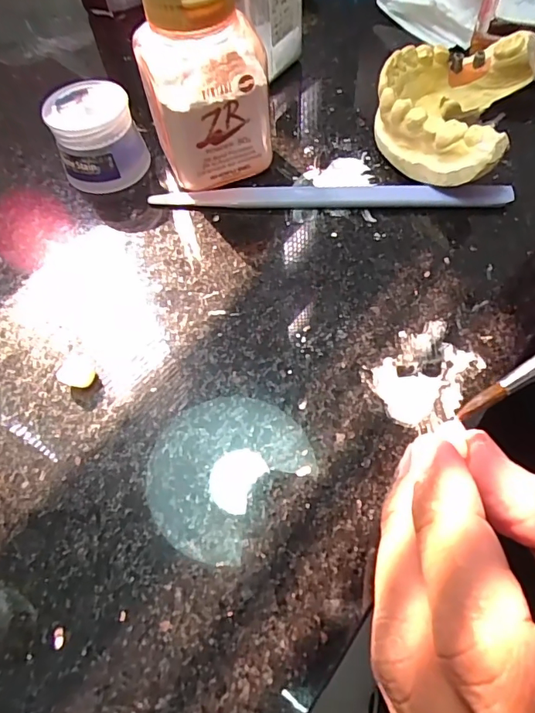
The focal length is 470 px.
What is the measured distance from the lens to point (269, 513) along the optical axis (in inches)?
4.97

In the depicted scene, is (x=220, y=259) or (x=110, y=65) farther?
(x=110, y=65)

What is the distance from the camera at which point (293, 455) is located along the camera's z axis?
134 mm

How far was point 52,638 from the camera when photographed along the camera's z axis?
0.113 meters

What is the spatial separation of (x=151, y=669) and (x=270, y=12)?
0.243 m

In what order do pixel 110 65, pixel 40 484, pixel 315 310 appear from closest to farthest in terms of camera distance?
pixel 40 484, pixel 315 310, pixel 110 65

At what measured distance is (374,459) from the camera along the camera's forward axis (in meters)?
0.133

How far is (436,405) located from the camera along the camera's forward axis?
0.140m

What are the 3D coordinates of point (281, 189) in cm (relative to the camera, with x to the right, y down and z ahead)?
(0.6, -6.6, 18.5)

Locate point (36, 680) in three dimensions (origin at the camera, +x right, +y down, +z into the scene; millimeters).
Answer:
(-54, 76, 109)

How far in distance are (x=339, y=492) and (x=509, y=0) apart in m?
0.238

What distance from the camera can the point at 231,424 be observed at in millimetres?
140

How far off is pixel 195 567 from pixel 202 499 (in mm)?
17

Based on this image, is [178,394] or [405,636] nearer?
[405,636]

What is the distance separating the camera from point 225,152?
179 millimetres

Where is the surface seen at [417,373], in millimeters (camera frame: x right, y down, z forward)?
(47, 5, 145)

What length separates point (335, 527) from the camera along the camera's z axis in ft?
0.406

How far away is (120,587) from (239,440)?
0.048 metres

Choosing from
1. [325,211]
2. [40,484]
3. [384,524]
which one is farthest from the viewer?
[325,211]

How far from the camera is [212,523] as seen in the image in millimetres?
126

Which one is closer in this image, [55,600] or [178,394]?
[55,600]

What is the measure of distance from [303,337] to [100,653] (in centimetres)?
10.2
